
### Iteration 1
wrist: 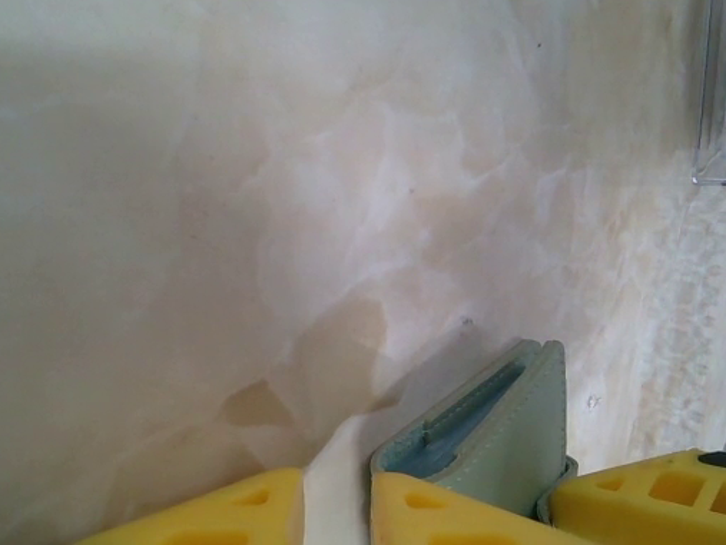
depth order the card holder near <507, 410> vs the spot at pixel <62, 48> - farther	card holder near <507, 410>
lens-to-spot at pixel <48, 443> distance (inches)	2.5
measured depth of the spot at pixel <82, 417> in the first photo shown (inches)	2.6

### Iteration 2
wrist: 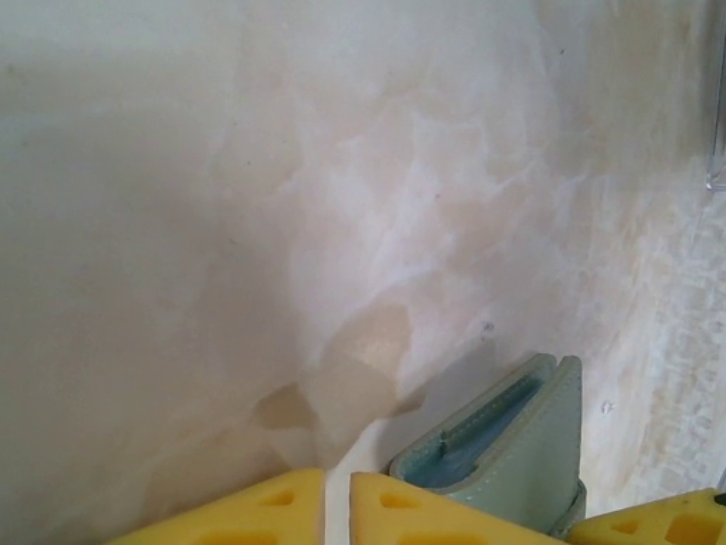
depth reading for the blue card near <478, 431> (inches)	5.2
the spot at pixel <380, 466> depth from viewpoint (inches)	4.4
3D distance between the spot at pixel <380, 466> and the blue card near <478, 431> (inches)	1.2
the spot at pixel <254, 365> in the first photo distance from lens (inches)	3.5
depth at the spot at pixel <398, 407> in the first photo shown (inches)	4.7

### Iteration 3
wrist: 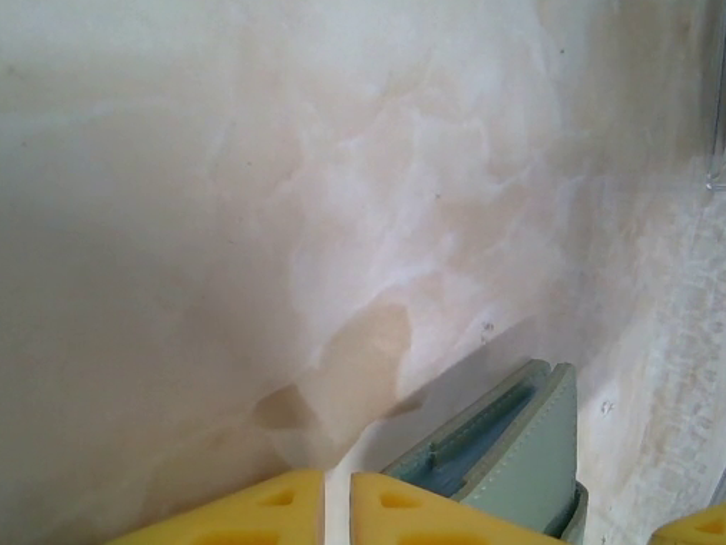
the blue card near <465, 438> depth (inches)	5.1
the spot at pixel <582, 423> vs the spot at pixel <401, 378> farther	spot at pixel <582, 423>
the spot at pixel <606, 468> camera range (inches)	9.4
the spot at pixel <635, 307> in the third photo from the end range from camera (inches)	10.0

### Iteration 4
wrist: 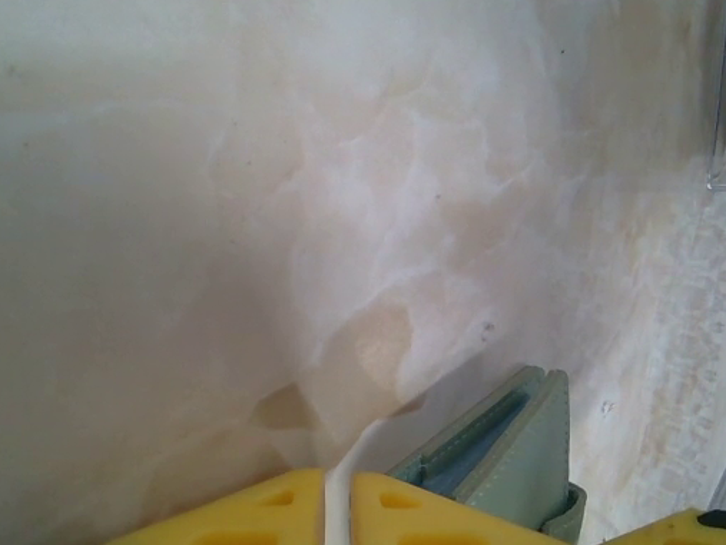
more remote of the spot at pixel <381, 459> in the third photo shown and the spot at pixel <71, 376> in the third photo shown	spot at pixel <381, 459> in the third photo shown

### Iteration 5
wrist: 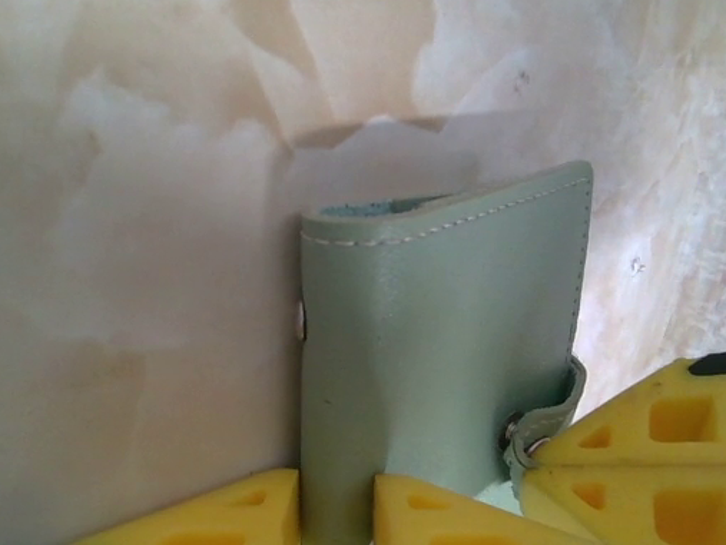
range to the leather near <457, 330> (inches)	3.7
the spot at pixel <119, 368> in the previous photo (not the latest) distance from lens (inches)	2.6
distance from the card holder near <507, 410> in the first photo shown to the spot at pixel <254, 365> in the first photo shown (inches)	2.6
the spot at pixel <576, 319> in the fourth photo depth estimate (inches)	7.2
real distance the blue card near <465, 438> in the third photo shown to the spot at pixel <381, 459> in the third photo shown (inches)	1.0
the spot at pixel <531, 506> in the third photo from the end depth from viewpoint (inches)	5.2
